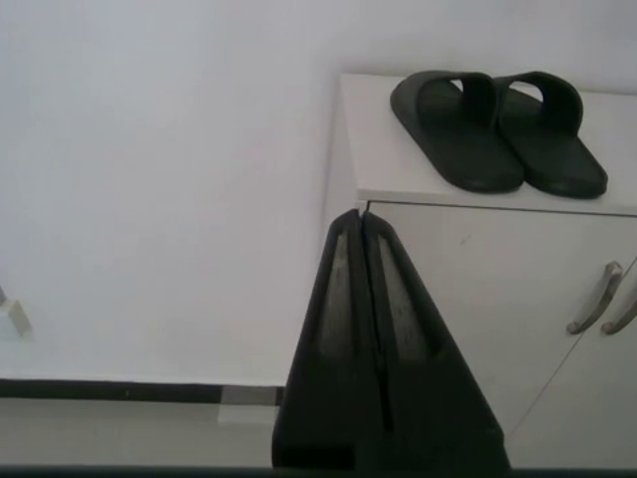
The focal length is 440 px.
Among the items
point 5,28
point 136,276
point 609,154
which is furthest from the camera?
point 136,276

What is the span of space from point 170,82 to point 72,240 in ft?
0.91

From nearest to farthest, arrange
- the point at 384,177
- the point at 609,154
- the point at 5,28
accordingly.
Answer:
the point at 384,177 < the point at 609,154 < the point at 5,28

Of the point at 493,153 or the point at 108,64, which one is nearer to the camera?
the point at 493,153

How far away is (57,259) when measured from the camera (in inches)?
24.41

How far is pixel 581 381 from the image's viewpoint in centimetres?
43.0

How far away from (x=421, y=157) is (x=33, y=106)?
0.45 metres

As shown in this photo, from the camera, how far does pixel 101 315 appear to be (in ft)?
2.26

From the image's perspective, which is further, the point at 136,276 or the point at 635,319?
the point at 136,276

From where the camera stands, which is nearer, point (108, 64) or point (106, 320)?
point (108, 64)

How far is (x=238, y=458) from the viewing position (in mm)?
763

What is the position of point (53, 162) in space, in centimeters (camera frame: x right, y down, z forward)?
(-32.8, -9.5, 53.3)

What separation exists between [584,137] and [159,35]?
1.432 feet

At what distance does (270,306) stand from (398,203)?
0.44 metres

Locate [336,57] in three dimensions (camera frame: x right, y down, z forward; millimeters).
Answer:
(19, -202, 480)

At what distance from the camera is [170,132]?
519 millimetres

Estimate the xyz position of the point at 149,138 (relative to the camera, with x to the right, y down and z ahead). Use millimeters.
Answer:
(-205, -121, 522)

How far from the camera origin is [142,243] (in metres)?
0.61

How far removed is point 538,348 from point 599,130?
21.5cm

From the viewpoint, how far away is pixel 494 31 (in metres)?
0.47

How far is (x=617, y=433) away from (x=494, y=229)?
1.299ft

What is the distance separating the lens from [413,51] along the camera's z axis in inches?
18.96

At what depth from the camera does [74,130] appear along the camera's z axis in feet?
1.68
